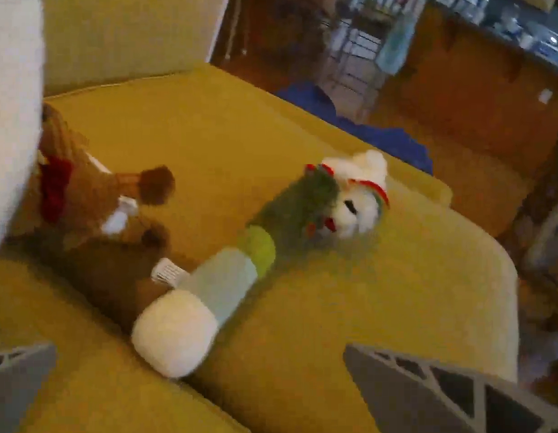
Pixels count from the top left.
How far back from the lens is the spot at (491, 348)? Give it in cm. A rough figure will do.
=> The camera is 49 centimeters from the spot at (491, 348).
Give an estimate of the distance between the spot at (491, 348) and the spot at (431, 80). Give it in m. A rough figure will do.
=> Estimated: 4.06 meters.
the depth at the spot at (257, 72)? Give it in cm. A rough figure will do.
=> 342 centimeters or so.
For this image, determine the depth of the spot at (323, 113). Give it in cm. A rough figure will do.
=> Close to 298 centimeters.
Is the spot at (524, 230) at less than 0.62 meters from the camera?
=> no
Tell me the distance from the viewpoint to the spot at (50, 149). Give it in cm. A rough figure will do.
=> 34 centimeters.
